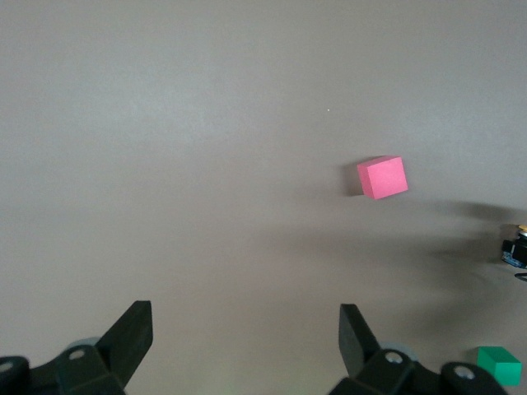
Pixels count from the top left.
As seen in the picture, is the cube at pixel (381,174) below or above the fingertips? In the picture, the cube at pixel (381,174) is above the fingertips.
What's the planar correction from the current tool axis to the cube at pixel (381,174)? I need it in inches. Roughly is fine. Move the gripper 8 in to the right and 3 in up.
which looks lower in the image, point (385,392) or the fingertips Point (385,392) is lower in the image.
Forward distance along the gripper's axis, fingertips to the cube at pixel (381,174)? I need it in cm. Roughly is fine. 38 cm.
